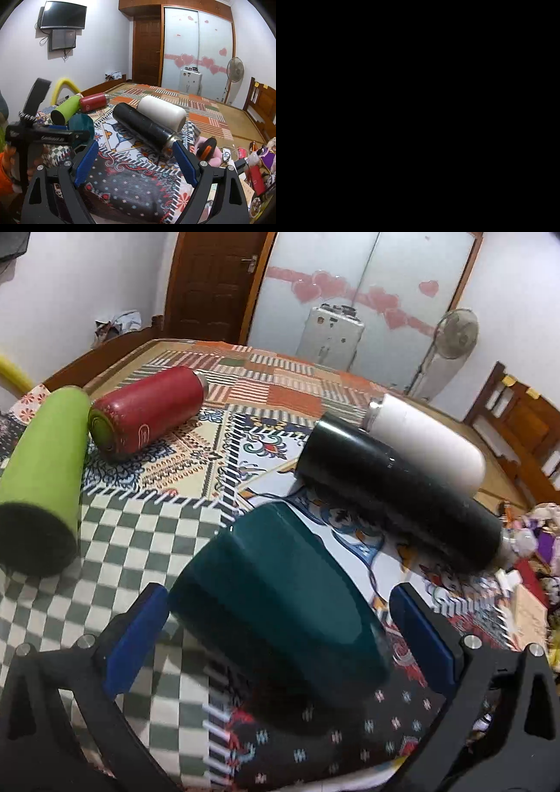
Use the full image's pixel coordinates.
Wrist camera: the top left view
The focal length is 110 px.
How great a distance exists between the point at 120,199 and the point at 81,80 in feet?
5.702

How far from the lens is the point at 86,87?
5.422 ft

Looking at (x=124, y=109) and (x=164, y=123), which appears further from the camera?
(x=124, y=109)

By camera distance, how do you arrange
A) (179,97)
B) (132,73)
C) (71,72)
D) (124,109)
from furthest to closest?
(132,73) → (71,72) → (179,97) → (124,109)

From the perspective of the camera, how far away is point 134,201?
13.5 centimetres

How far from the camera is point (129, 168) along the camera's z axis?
0.197m

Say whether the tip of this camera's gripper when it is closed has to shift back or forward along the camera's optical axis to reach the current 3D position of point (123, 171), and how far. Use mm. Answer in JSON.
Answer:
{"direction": "forward", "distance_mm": 60}

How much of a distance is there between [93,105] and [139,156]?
274 mm

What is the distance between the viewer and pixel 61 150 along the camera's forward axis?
8.47 inches

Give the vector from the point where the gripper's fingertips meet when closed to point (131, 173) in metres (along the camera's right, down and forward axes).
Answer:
(-0.008, 0.080, 0.058)

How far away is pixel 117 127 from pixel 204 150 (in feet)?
1.117

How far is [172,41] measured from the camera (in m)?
1.640

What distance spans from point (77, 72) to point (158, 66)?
78.68 inches

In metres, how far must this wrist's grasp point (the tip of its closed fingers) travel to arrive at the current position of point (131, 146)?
0.131

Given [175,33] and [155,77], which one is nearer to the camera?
[175,33]

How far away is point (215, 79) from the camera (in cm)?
158.7

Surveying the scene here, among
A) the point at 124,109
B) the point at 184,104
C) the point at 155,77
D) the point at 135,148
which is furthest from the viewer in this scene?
the point at 155,77

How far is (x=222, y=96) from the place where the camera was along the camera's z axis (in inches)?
64.84

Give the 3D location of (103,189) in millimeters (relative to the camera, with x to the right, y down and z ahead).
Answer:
(-56, 134, 148)

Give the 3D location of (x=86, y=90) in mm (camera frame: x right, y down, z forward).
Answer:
(-450, -222, 904)

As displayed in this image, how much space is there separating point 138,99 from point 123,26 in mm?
2337

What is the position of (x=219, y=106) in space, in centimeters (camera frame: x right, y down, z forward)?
(100.5, -9.3, 97.7)

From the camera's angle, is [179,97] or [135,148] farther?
[179,97]

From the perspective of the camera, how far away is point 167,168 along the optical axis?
19.8cm

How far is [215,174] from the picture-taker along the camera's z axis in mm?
56

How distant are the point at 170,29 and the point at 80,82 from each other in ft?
6.399

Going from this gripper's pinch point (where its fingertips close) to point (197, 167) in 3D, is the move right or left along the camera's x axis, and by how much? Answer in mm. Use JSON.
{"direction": "right", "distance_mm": 49}
